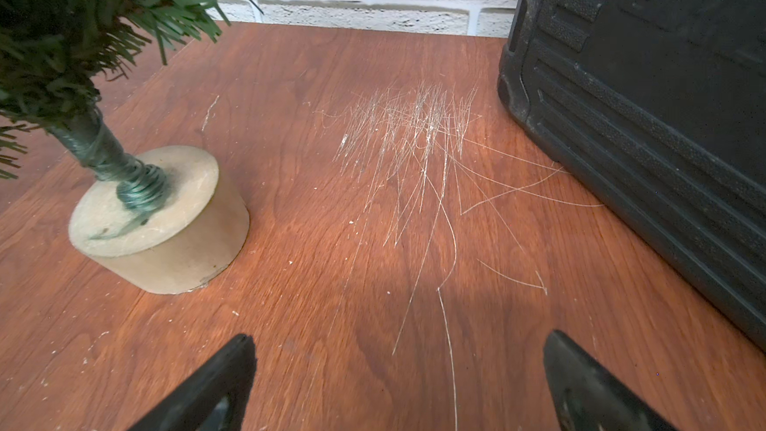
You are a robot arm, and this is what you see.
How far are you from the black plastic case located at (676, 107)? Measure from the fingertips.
about 170 millimetres
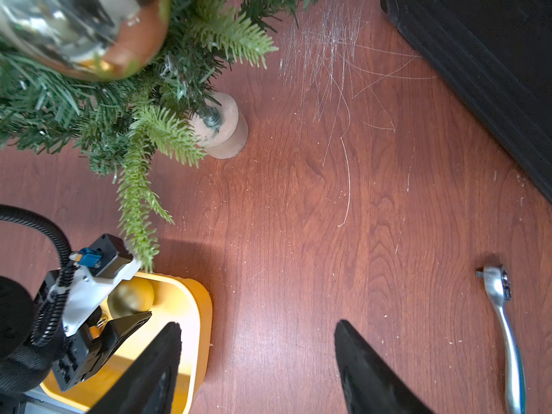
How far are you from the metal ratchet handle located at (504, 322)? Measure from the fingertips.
about 296 millimetres
